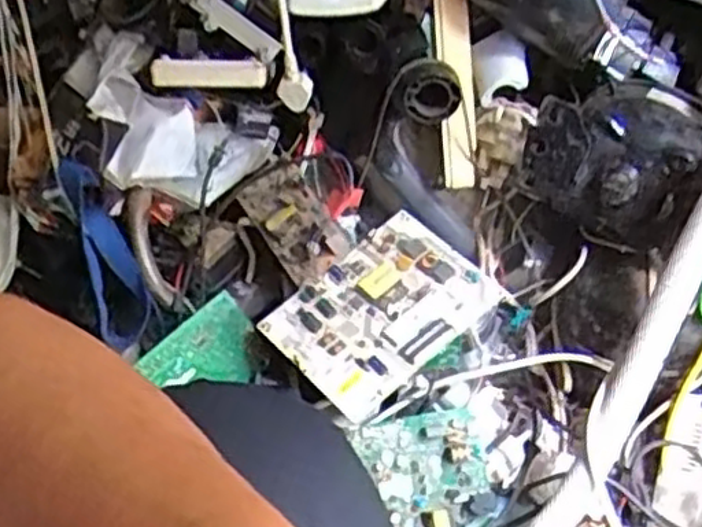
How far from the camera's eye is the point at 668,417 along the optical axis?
2.881 feet

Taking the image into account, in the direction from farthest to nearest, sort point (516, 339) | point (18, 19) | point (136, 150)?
point (516, 339) > point (136, 150) > point (18, 19)

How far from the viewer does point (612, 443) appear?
0.87 meters

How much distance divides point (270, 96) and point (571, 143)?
32.1cm

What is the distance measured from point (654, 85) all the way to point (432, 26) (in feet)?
0.77

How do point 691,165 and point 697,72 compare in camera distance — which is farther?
point 697,72

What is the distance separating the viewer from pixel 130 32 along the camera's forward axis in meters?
0.88

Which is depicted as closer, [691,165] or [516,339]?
[691,165]

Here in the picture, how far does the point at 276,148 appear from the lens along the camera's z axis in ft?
3.18

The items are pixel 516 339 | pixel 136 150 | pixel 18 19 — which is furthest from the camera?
pixel 516 339

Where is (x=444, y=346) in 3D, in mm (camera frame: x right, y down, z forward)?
(88, 78, 817)

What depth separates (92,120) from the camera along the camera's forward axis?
0.82 m

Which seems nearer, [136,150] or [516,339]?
[136,150]

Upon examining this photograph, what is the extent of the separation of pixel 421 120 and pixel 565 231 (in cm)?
19.8

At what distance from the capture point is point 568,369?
0.94 meters

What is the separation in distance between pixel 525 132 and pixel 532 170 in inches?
3.51

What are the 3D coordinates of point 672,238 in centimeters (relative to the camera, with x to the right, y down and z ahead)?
(31.5, -2.5, 85.6)

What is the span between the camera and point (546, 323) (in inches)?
38.05

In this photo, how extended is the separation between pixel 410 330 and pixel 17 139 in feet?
1.33

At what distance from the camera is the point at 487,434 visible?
2.837 ft

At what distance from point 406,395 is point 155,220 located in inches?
12.14

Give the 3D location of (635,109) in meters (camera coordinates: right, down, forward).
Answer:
(0.276, -0.149, 0.858)

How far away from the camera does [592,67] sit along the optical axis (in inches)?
36.05
